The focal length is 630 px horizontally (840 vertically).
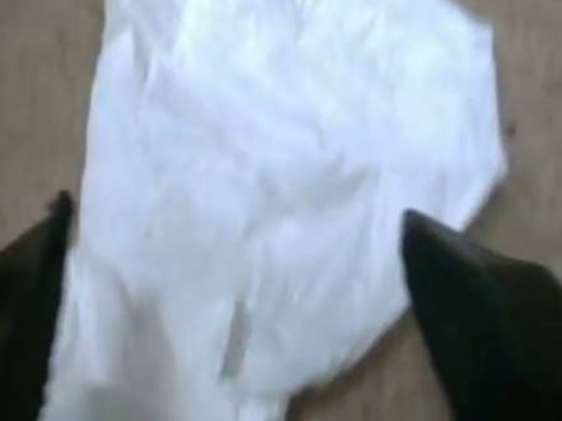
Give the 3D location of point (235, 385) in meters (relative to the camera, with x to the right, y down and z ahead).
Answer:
(-0.012, 0.034, 0.161)

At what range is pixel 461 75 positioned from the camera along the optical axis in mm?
189

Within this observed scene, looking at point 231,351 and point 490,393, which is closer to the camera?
point 490,393

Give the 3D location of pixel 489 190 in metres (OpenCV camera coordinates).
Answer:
(0.056, -0.004, 0.181)

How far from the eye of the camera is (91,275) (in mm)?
165

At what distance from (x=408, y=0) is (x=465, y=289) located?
107 millimetres

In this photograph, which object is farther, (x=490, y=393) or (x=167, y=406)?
(x=167, y=406)

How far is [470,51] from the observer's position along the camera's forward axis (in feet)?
0.63

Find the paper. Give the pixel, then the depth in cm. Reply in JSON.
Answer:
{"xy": [270, 102], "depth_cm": 18.3}

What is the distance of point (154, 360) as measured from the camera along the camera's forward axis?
0.529 ft

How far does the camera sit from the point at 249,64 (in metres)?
0.19

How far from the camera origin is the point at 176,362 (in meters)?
0.16

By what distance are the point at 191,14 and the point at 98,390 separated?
8.9cm

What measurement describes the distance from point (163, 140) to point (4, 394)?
10.0 cm

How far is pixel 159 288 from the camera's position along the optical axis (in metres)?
0.17

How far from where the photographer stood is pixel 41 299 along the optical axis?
3.99 inches

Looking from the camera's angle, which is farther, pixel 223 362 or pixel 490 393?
pixel 223 362

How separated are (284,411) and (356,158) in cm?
5.6
